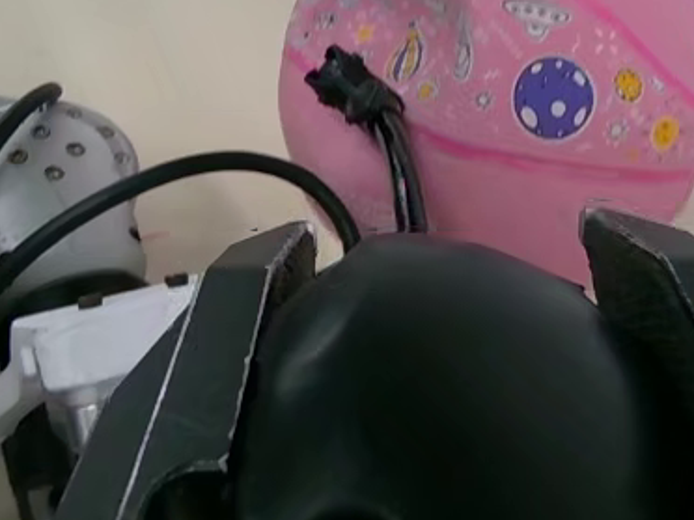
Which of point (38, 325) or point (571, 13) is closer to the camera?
point (38, 325)

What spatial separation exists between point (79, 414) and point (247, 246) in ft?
0.316

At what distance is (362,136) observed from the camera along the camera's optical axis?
9.11 inches

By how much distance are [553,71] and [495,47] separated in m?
0.019

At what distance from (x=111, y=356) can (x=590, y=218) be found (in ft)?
0.363

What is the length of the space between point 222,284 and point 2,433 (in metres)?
0.148

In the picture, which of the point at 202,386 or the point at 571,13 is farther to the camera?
the point at 571,13

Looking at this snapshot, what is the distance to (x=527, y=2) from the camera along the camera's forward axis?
0.690 feet

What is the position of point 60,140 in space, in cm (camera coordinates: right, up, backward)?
(-9.3, 3.9, -23.7)

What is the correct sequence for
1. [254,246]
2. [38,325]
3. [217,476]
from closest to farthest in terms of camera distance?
[217,476]
[254,246]
[38,325]

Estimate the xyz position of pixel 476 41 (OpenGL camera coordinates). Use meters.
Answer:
(0.039, 0.065, -0.211)

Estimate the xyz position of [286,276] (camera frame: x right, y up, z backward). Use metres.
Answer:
(-0.007, -0.002, -0.081)

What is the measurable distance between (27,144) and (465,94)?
0.452 ft

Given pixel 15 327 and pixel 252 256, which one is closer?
pixel 252 256

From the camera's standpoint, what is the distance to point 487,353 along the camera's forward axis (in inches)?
2.56

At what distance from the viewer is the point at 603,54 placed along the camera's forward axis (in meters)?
0.212

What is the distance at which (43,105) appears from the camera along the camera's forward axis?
9.38 inches

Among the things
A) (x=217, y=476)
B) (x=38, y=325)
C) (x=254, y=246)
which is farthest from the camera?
(x=38, y=325)

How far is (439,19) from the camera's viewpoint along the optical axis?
0.216 meters

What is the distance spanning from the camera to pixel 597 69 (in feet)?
0.695

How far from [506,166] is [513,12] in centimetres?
4.6

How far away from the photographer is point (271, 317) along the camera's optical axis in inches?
2.92

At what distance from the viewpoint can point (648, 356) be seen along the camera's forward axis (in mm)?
71
